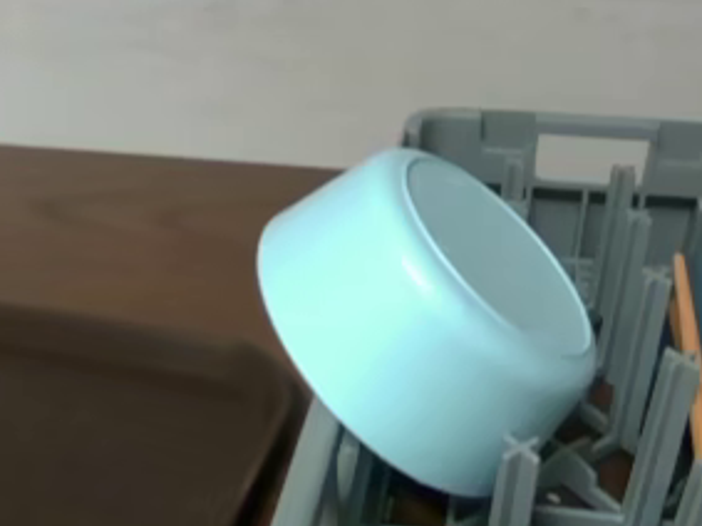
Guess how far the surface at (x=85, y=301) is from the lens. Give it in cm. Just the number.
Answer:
46.5
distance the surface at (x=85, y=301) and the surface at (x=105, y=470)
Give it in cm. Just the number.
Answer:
14.8
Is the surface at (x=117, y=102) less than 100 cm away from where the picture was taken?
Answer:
yes
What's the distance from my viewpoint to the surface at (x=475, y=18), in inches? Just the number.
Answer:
22.4
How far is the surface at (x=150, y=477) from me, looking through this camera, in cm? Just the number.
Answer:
33.8
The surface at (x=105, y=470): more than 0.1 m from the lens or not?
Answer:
yes
